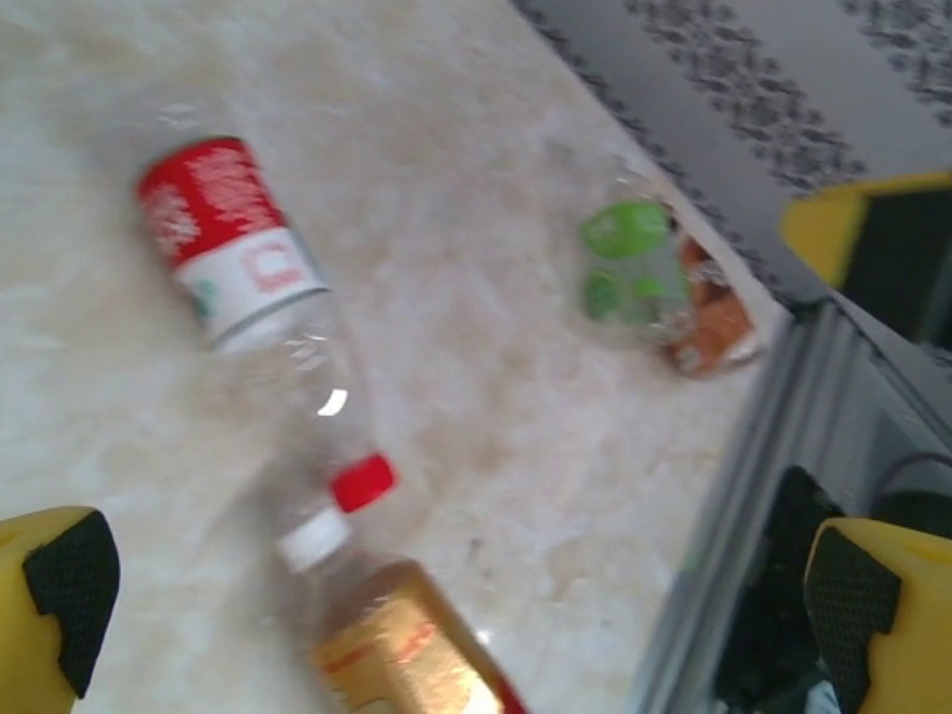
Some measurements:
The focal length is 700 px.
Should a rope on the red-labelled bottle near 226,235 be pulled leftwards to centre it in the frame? no
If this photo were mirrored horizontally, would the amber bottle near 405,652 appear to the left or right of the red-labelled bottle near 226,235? left
